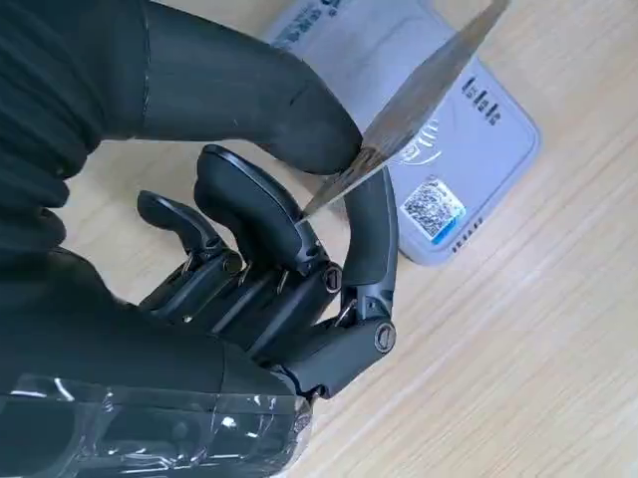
Which is more close to camera, the spot at (581, 440) or the spot at (114, 163)?
=> the spot at (114, 163)
ok so the spot at (96, 189) and the spot at (591, 454), which one is further away from the camera in this shot
=> the spot at (591, 454)
Please report the distance between the lens and the spot at (123, 290).
=> 215 millimetres
Check whether the distance from the camera to the spot at (122, 289) is below 100 millimetres.
=> nope
